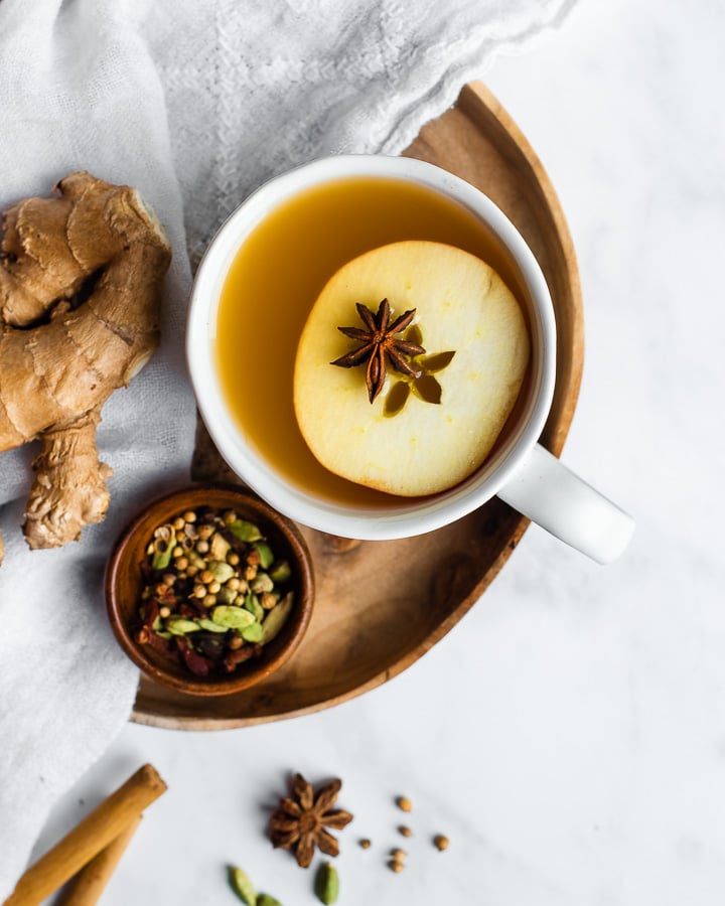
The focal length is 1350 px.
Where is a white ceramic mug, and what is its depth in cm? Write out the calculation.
Location: (495, 475)
Endpoints: (221, 231), (616, 557)
Size in pixels = √((616 − 221)² + (557 − 231)²) = 512 px
Real size ≈ 12.7 cm
Distance = focal length × real size ÷ size in pixels = 1350 × 12.7 ÷ 512 = 33.5 cm
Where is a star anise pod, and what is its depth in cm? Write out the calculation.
Location: (380, 346)
Endpoints: (372, 402), (384, 299)
Size in pixels = √((384 − 372)² + (402 − 299)²) = 104 px
Real size ≈ 2.5 cm
Distance = focal length × real size ÷ size in pixels = 1350 × 2.5 ÷ 104 = 32.5 cm
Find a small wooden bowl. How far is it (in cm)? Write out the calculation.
Location: (134, 583)
Endpoints: (106, 599), (311, 577)
Size in pixels = √((311 − 106)² + (599 − 577)²) = 206 px
Real size ≈ 5.8 cm
Distance = focal length × real size ÷ size in pixels = 1350 × 5.8 ÷ 206 = 38.0 cm
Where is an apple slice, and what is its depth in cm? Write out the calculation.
Location: (407, 404)
Endpoints: (358, 482), (467, 253)
Size in pixels = √((467 − 358)² + (482 − 253)²) = 254 px
Real size ≈ 6.2 cm
Distance = focal length × real size ÷ size in pixels = 1350 × 6.2 ÷ 254 = 33.0 cm
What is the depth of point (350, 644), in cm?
39.9
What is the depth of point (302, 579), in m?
0.382
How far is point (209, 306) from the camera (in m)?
0.341
